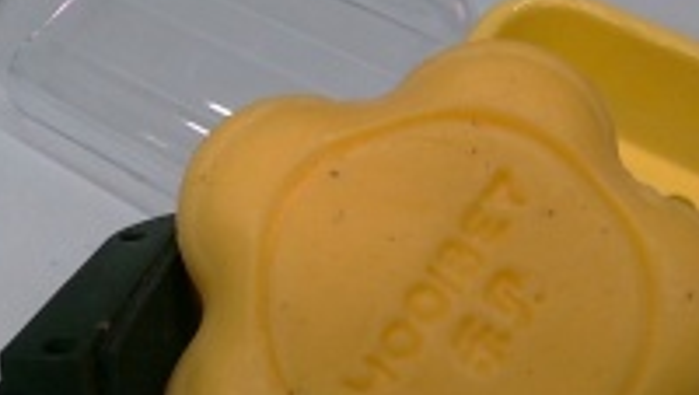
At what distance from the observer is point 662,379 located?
6.7cm

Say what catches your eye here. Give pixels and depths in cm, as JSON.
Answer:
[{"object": "soap", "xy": [463, 344], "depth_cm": 6.7}]

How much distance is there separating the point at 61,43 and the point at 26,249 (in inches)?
2.94

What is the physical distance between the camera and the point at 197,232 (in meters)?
0.07

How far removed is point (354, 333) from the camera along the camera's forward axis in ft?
0.22

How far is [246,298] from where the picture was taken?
2.76 inches

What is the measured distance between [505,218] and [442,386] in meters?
0.02

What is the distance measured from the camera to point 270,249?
71mm

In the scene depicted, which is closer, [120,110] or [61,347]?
[61,347]

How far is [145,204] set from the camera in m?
0.21

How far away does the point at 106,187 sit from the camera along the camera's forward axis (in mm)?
218

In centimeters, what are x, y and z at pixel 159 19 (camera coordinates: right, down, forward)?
(-6.1, -5.7, 25.2)

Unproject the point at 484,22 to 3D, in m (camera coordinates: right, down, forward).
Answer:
(0.034, -0.043, 0.190)

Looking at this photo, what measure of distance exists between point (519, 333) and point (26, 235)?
0.18 metres

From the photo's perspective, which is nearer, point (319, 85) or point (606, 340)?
point (606, 340)

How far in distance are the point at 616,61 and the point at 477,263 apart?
0.466 ft

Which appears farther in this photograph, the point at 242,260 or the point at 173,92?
the point at 173,92

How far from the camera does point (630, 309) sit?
67 millimetres
